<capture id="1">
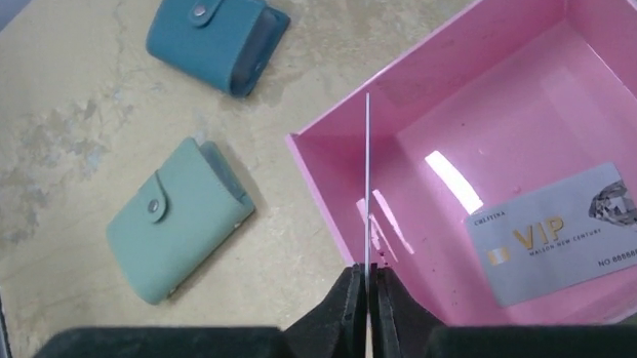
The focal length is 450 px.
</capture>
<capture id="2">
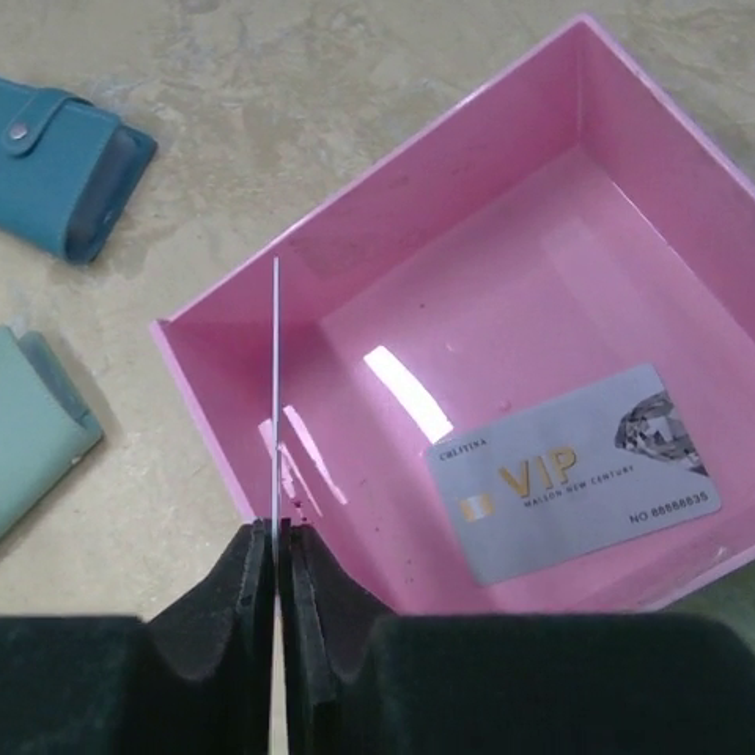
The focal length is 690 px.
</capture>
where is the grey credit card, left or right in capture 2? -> right
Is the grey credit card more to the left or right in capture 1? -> right
